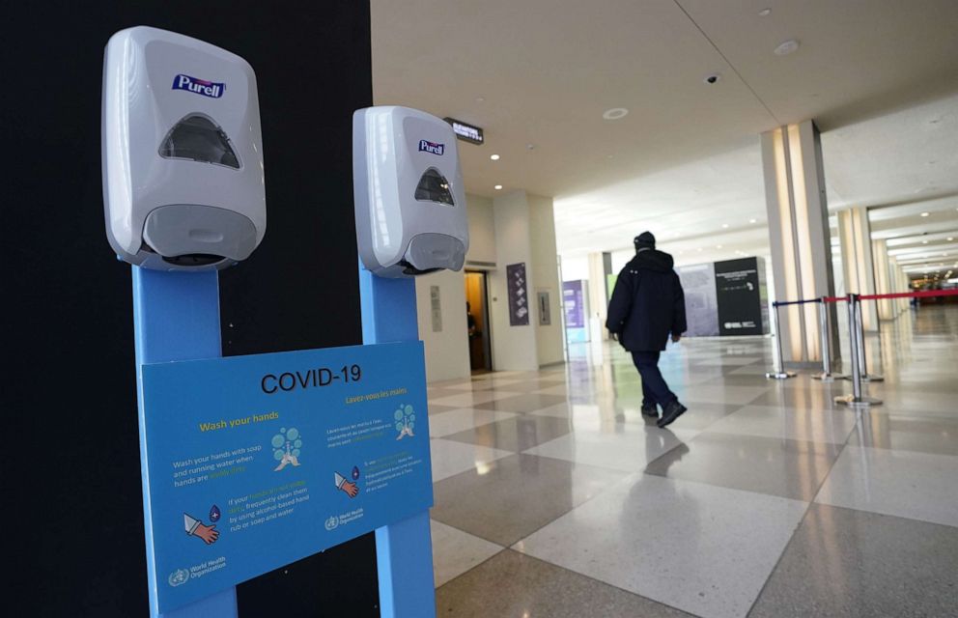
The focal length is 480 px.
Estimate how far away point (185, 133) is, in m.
0.69
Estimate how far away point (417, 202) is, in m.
0.97
